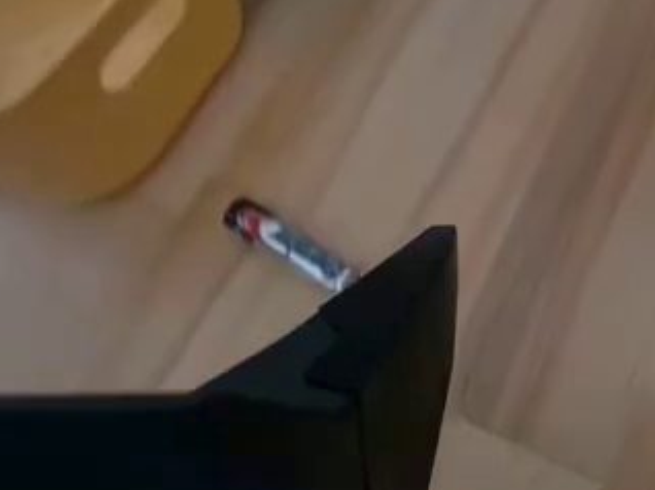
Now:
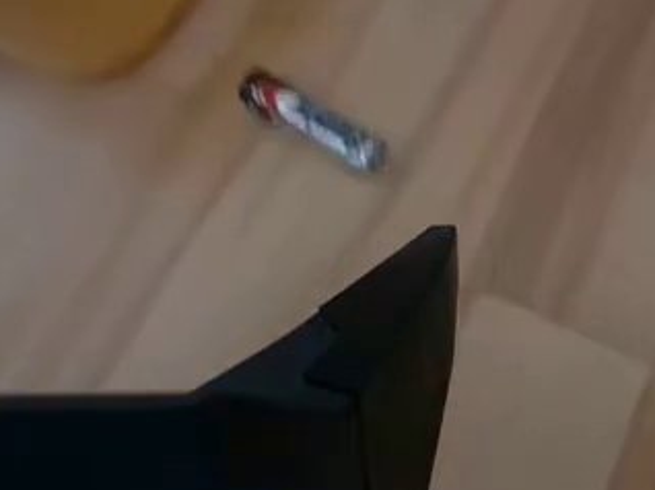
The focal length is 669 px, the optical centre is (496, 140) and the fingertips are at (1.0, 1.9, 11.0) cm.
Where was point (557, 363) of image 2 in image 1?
[519, 483]
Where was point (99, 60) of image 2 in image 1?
[97, 192]
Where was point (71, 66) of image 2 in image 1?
[71, 198]
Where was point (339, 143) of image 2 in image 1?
[317, 270]
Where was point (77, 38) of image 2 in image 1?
[75, 173]
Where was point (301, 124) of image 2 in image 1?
[282, 251]
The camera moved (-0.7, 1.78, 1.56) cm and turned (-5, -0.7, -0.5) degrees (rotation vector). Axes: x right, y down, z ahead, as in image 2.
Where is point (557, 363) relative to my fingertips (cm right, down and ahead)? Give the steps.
Same point in image 1: (519, 483)
Lens distortion: small
Without the rotation = (519, 483) rotated by (5, 0.7, 0.5) degrees = (523, 413)
Parallax in y = 413 - 363 = 50 px
Pixels from centre = 413 - 140 = 273 px
Depth = (focal length * move down - pixels from centre * move ahead) / parallax = (669 * 1.78 - 273 * 1.56) / 50 = (1190.82 - 425.88) / 50 = 764.94 / 50 = 15.3 cm
Right of the camera = (x - centre x) * depth / focal length = (557 - 496) * 15.3 / 669 = 1.4 cm
Down from the camera = (y - centre y) * depth / focal length = (363 - 140) * 15.3 / 669 = 5.1 cm
Offset = (right, down, depth) - fingertips = (1.4, 5.1, 15.3) - (1.0, 1.9, 11.0) = (0.4, 3.2, 4.3) cm
Between the fingers? no
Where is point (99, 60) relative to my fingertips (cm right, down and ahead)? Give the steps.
Same point in image 1: (97, 192)
Lens distortion: small
Without the rotation = (97, 192) rotated by (5, 0.7, 0.5) degrees = (109, 130)
Parallax in y = 130 - 60 = 70 px
Pixels from centre = 130 - 140 = -10 px
Depth = (focal length * move down - pixels from centre * move ahead) / parallax = (669 * 1.78 - (-10) * 1.56) / 70 = (1190.82 - (-15.6)) / 70 = 1206.42 / 70 = 17.2 cm
Right of the camera = (x - centre x) * depth / focal length = (99 - 496) * 17.2 / 669 = -10.2 cm
Down from the camera = (y - centre y) * depth / focal length = (60 - 140) * 17.2 / 669 = -2.1 cm
Offset = (right, down, depth) - fingertips = (-10.2, -2.1, 17.2) - (1.0, 1.9, 11.0) = (-11.2, -4.0, 6.2) cm
Between the fingers? no
